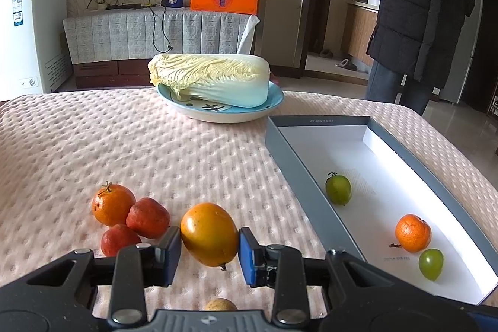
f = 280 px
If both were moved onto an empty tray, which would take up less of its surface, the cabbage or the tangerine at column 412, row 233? the tangerine
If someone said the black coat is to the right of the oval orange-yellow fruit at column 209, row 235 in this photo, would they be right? yes
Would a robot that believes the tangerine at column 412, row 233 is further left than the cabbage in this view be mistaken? yes
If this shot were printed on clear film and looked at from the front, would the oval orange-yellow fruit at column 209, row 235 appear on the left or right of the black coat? left
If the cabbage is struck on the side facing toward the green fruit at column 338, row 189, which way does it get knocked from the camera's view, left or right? left
